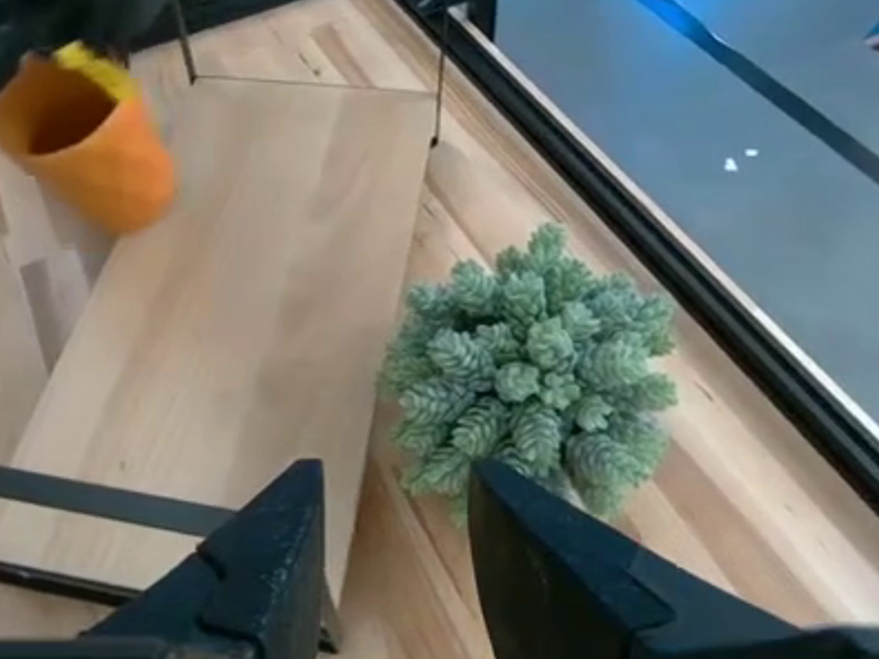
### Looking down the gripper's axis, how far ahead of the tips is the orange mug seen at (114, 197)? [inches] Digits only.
14.5

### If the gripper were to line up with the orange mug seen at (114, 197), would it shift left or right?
left

